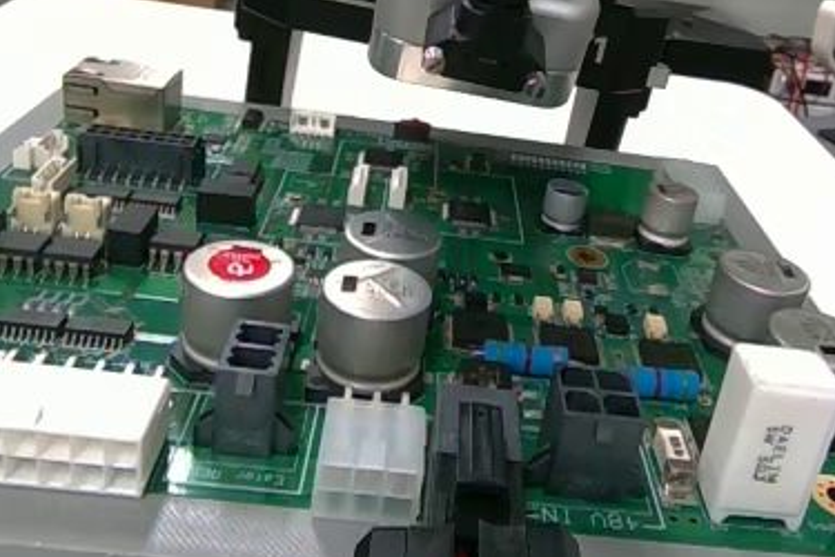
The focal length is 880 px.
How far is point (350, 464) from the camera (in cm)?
11.7
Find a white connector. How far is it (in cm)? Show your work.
Position in the image: (368, 466)
Opposite edges: (364, 519), (379, 399)
Span in the image = sqrt((379 - 364)**2 + (519 - 399)**2) = 121 px
Actual span ~ 1.7 cm
Depth = focal length * actual span / span in the image = 880 * 1.7 / 121 = 12.4 cm
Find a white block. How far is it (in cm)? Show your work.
Position in the image: (775, 428)
Opposite edges: (746, 518), (798, 350)
Span in the image = sqrt((798 - 746)**2 + (518 - 350)**2) = 176 px
Actual span ~ 2.6 cm
Depth = focal length * actual span / span in the image = 880 * 2.6 / 176 = 13.0 cm
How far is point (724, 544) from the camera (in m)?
0.127
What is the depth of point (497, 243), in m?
0.203
